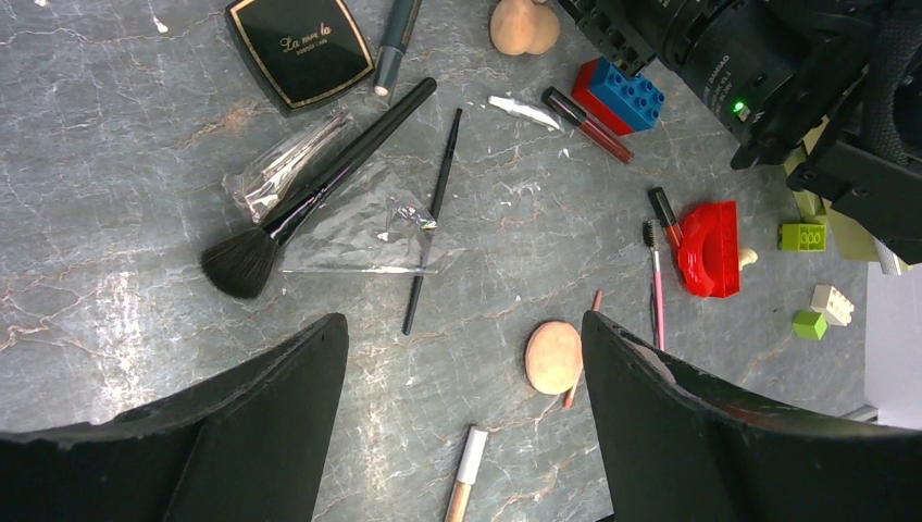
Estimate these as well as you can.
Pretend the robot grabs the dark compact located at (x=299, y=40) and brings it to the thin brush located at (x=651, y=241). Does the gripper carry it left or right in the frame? Right
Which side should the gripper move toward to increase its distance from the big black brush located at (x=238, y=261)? Right
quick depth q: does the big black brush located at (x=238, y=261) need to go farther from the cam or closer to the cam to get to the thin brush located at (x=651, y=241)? Farther
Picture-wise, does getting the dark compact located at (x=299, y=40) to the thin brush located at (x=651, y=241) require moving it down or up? Down
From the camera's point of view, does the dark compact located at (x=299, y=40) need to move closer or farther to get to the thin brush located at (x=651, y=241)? Farther
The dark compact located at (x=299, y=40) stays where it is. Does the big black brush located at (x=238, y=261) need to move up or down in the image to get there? Up
